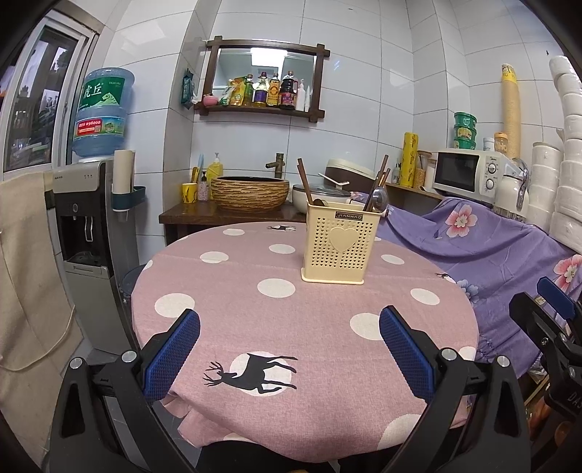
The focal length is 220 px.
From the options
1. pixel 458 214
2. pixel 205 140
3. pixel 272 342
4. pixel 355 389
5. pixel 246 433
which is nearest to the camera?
pixel 246 433

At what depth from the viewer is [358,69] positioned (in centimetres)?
111.0

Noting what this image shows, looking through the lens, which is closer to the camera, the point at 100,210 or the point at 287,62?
the point at 100,210

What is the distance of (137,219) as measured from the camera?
2.903 feet

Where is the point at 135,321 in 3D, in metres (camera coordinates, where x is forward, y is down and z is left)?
(0.266, 0.117, 0.237)

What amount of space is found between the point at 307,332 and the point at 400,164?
1.412 meters

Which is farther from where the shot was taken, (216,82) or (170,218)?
(216,82)

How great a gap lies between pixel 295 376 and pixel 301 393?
0.080 ft

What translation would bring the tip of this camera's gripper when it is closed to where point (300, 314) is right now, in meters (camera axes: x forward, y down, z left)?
(0.212, 0.076, -0.016)

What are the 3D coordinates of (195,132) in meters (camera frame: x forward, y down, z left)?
(1.140, -0.676, 0.577)

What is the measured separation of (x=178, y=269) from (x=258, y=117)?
3.596 ft

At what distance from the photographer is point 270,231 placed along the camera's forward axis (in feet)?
2.428

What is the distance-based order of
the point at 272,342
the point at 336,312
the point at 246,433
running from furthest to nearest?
the point at 336,312
the point at 272,342
the point at 246,433

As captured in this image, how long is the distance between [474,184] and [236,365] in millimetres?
1139

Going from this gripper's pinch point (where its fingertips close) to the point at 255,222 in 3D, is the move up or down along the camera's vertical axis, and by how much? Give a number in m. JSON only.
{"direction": "up", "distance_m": 0.119}

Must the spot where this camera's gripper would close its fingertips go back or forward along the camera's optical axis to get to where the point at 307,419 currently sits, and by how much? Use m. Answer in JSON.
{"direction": "forward", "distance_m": 0.041}

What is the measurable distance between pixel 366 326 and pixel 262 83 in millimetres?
1310

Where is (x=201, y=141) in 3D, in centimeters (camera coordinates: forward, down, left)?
(116.5, -62.0, 53.7)

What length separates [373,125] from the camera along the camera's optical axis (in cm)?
126.7

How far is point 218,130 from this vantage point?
3.811ft

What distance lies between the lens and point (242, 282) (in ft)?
1.378

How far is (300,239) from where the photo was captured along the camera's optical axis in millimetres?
694

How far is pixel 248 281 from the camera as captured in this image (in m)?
0.429

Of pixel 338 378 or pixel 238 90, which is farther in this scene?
pixel 238 90

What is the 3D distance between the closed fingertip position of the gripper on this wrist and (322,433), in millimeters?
151

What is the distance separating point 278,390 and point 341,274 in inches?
11.12

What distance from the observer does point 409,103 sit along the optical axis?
1.227 m
